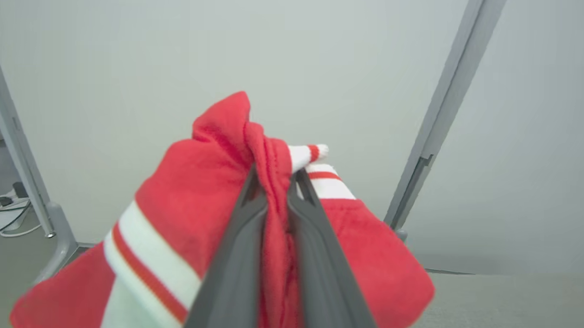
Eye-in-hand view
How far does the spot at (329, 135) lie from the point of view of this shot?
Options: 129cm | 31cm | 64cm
64cm
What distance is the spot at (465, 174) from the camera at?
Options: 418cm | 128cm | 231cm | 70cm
70cm
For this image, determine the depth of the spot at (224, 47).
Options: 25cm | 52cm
52cm
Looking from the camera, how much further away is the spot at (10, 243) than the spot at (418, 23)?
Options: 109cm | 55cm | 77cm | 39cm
39cm
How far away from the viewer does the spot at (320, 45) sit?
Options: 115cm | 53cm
53cm
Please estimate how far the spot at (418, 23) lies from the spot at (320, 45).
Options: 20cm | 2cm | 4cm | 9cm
20cm
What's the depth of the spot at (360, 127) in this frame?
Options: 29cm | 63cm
63cm
